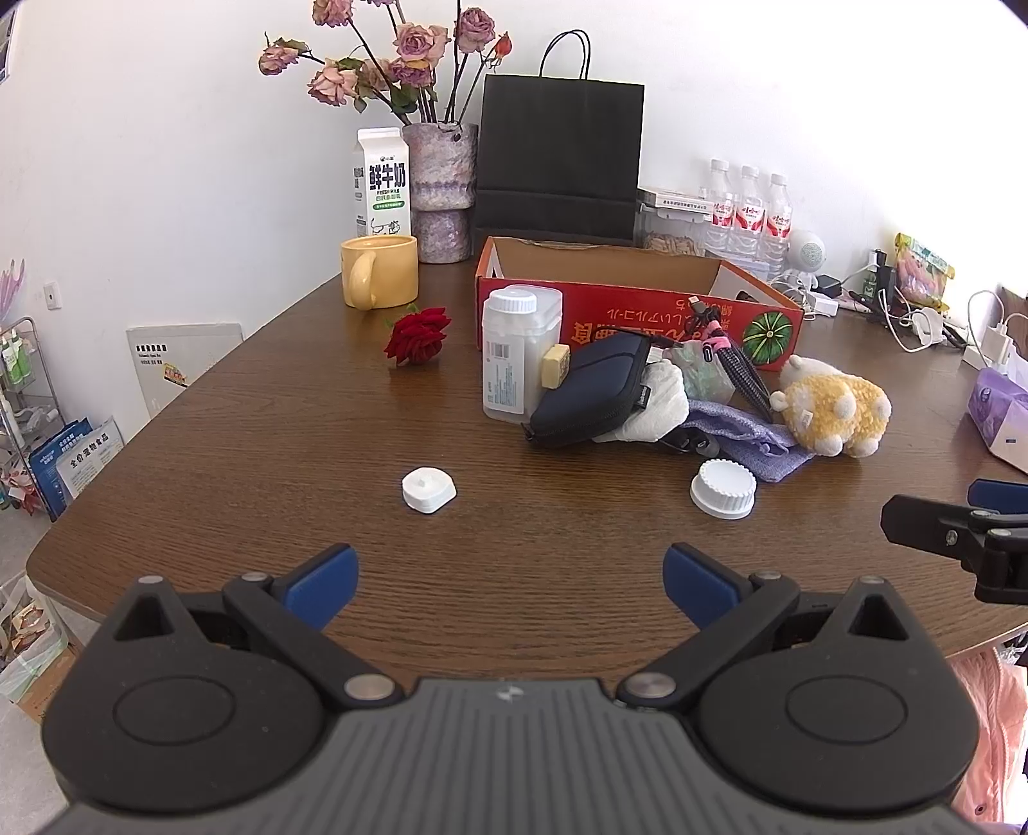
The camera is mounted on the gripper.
Operator: If the small white cap located at (429, 490) is pushed straight away from the yellow plush toy, which way does the small white cap located at (429, 490) slide in the image, left or right?
[A] left [B] right
Robot: [A]
Operator: If the photo were rotated 180 degrees, which side of the yellow plush toy would the dark zip pouch be on, right or left?
[A] right [B] left
Robot: [A]
Operator: If the column index for the small white cap located at (429, 490) were accidentally copied from the dark zip pouch, would it be too small or too large, with columns numbered left to right?
[A] too large [B] too small
Robot: [A]
Operator: If one sentence says the white ribbed lid is not left of centre and another says the white ribbed lid is not right of centre, which sentence is wrong, the first or the second?
[A] the first [B] the second
Robot: [B]
Operator: Sliding the camera sideways to centre the white ribbed lid, which way should it move, right or left?
[A] right [B] left
Robot: [A]
